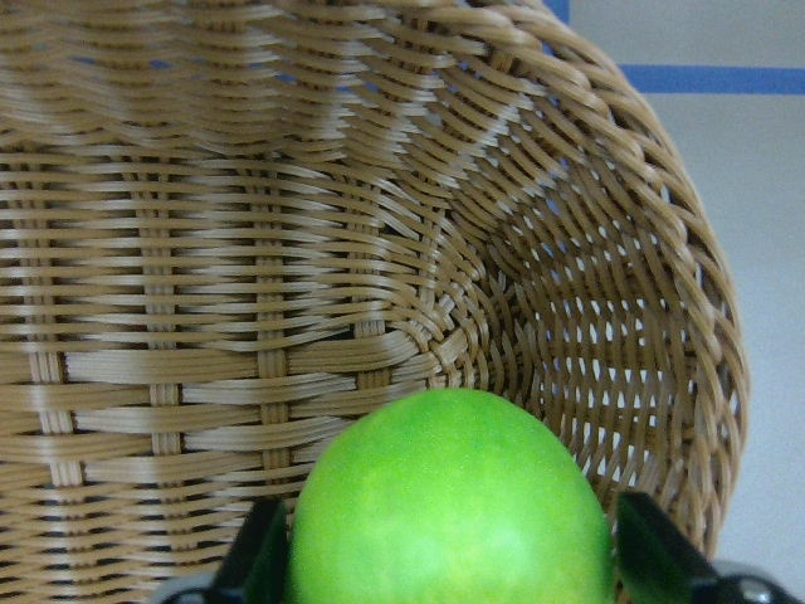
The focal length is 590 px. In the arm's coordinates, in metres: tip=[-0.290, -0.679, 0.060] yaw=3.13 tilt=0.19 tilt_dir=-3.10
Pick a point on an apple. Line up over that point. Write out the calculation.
Apple: at (445, 500)
Going straight down, the gripper lands at: (448, 512)
Error right in the image ≈ -0.006 m
Error up in the image ≈ 0.015 m
Image right, in the arm's axes = (cos(yaw), sin(yaw)) = (cos(3.13), sin(3.13)) = (-1.000, 0.012)
Image up, in the arm's axes = (-sin(yaw), cos(yaw)) = (-0.012, -1.000)
Move = error right · image right + error up · image up = -0.006 · (-1.000, 0.012) + 0.015 · (-0.012, -1.000) = (0.006, -0.015) m
Target = tip + move = (-0.290, -0.679) + (0.006, -0.015) = (-0.284, -0.694) m
Length of the move = √(0.006² + (-0.015)²) = 0.016 m
Lined up before moving (within 0.02 m)? 0.016 < 0.02, so yes
